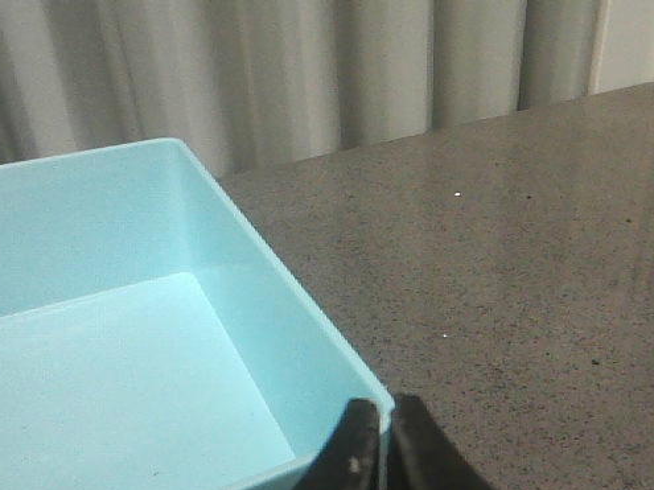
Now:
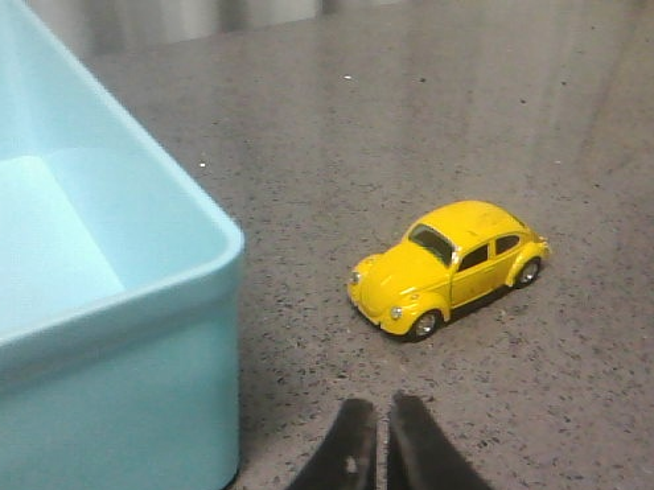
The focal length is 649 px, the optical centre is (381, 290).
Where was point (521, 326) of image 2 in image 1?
[634, 467]
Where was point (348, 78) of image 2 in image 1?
[457, 195]
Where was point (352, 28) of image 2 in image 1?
[460, 143]
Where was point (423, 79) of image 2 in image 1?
[529, 197]
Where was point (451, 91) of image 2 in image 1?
[556, 210]
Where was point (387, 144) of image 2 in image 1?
[497, 265]
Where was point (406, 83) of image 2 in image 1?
[513, 201]
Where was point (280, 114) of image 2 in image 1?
[397, 232]
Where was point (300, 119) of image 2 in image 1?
[415, 237]
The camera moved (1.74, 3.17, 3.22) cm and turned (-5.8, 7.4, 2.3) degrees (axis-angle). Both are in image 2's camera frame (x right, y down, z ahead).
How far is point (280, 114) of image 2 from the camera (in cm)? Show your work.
In image 1: (397, 232)
Lens distortion: small
With the camera's turn undone = (397, 232) rotated by (5.8, -7.4, -2.3) degrees = (309, 165)
Shift in y = 165 - 114 = 51 px
Pixels from centre = 165 - 290 = -125 px
Depth = (focal length * move down - pixels from centre * move ahead) / shift = (649 * 3.17 - (-125) * 3.22) / 51 = (2057.33 - (-402.5)) / 51 = 2459.83 / 51 = 48.2 cm
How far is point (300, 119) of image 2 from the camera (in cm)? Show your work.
In image 1: (415, 237)
Lens distortion: small
With the camera's turn undone = (415, 237) rotated by (5.8, -7.4, -2.3) degrees = (327, 170)
Shift in y = 170 - 119 = 51 px
Pixels from centre = 170 - 290 = -120 px
Depth = (focal length * move down - pixels from centre * move ahead) / shift = (649 * 3.17 - (-120) * 3.22) / 51 = (2057.33 - (-386.4)) / 51 = 2443.73 / 51 = 47.9 cm
